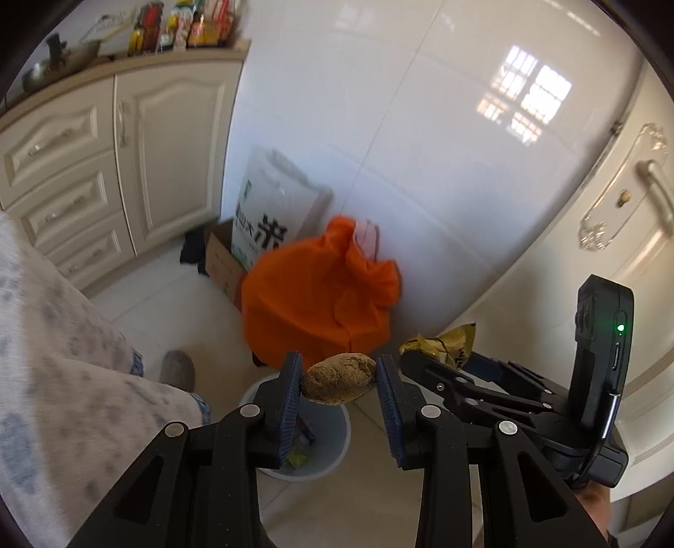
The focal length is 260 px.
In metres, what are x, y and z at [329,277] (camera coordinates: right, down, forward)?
(-0.023, -0.039, 0.594)

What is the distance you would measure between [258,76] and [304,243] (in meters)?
0.55

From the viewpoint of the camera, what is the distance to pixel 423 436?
70mm

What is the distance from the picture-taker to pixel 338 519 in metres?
0.58

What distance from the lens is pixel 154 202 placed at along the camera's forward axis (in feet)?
2.25

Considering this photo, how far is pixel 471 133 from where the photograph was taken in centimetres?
36.5

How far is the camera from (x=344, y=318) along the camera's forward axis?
584 millimetres

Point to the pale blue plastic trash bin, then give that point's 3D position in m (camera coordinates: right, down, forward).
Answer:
[337, 439], at (-0.004, 0.334, 0.545)

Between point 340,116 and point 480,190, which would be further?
point 340,116

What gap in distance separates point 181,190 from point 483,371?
3.226 ft

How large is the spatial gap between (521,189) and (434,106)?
21.9 cm

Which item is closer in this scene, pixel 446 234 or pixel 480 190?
pixel 480 190

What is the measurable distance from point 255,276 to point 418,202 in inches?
14.69

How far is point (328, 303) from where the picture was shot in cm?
60.0

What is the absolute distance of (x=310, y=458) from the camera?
608mm

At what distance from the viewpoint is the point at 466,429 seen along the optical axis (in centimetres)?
7.1

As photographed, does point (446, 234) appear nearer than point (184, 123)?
Yes

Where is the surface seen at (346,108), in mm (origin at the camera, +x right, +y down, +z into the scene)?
(16, -411, 476)
